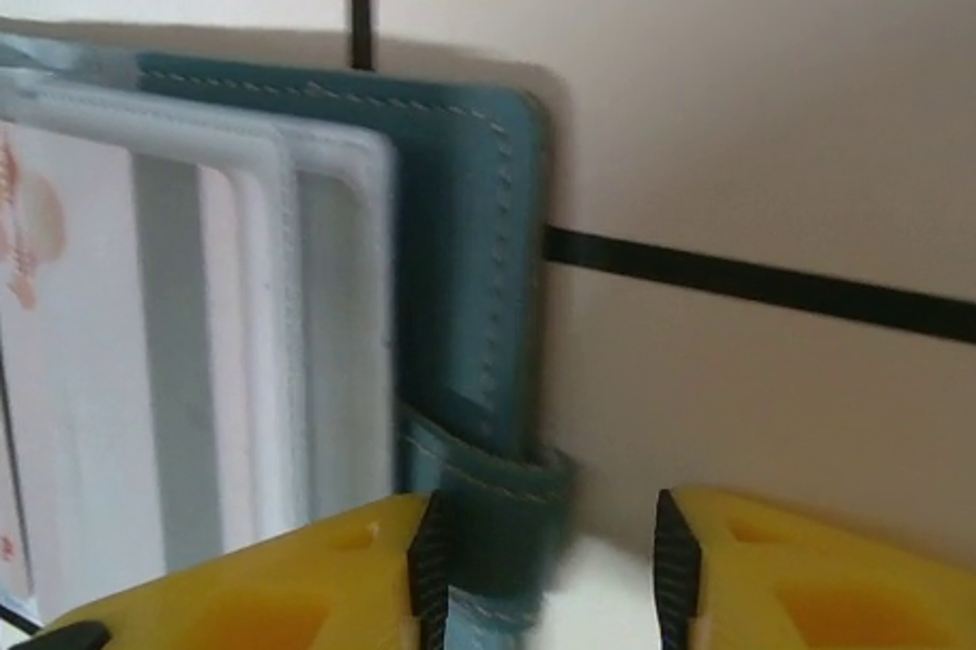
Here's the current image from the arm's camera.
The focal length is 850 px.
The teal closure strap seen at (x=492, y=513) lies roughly 0.3 inches from the fingertips.
